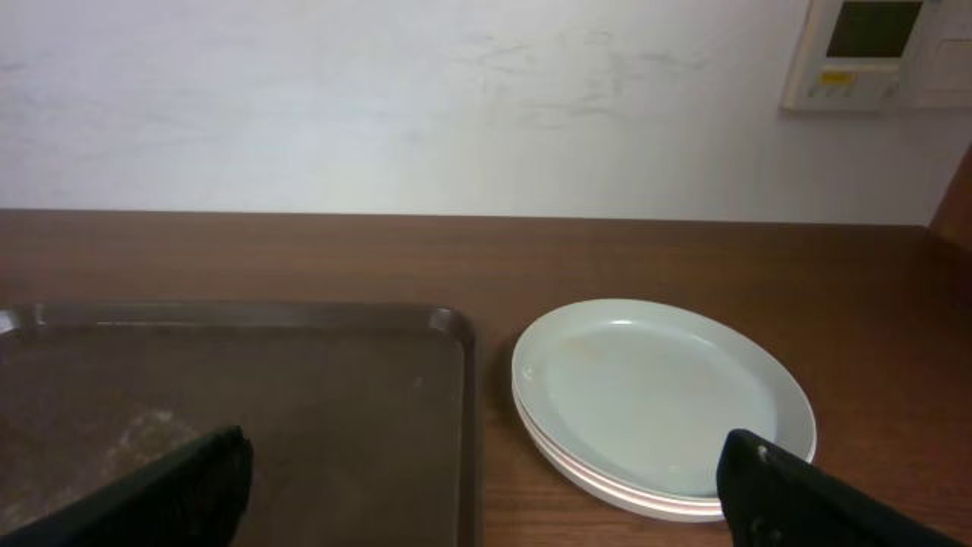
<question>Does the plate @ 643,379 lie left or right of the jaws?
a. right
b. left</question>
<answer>a.</answer>
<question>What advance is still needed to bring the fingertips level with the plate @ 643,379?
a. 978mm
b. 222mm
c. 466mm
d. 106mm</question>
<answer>b.</answer>
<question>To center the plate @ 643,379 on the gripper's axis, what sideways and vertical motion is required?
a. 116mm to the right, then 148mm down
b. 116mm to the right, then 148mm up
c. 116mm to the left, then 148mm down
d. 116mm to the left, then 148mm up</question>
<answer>a.</answer>
